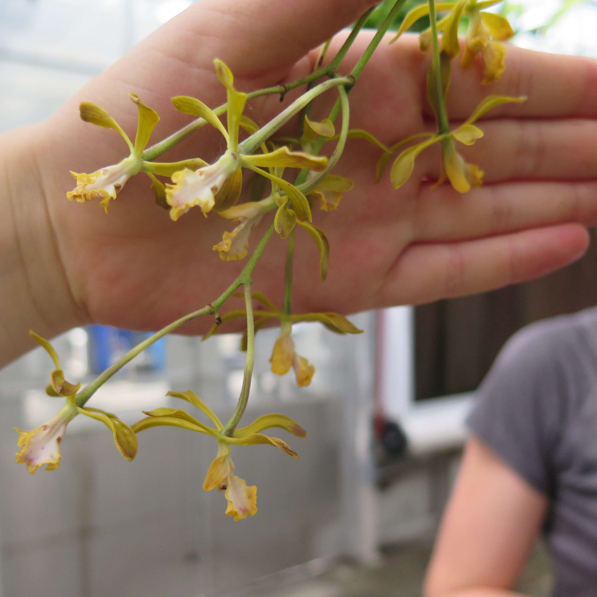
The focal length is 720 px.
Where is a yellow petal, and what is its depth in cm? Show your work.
Position in the image: (287, 160)
Edges: (242, 158), (327, 162)
Size in the image = √((327 - 242)² + (162 - 158)²) = 85 px
True size ≈ 2.7 cm
Depth = focal length · true size / size in the image = 720 · 2.7 / 85 = 22.9 cm
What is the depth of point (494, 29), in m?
0.318
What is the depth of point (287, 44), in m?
0.338
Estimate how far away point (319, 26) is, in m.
0.332
